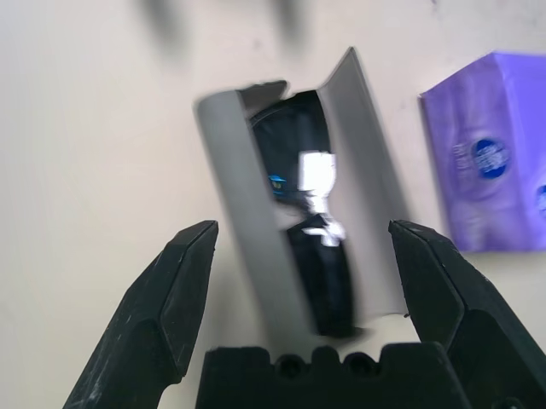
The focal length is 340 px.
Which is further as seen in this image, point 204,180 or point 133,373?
point 204,180

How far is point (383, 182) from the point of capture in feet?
0.646

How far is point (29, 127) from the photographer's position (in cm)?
16.8

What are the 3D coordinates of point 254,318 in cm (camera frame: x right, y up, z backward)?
(-0.8, -6.6, -19.1)

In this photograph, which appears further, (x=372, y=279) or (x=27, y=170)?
(x=372, y=279)

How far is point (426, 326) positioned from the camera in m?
0.093

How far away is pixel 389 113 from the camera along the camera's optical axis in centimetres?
24.2

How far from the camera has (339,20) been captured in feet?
0.789

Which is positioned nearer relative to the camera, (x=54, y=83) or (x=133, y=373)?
(x=133, y=373)

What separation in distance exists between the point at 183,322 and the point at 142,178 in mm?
113

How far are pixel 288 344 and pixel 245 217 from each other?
0.226 feet

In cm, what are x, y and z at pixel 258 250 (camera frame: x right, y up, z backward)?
(-0.5, -2.5, -17.6)

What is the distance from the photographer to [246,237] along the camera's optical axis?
0.592ft

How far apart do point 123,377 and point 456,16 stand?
343 millimetres

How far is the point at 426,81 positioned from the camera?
0.258 metres

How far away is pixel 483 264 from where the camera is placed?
0.250 m

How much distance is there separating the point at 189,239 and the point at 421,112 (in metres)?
0.217
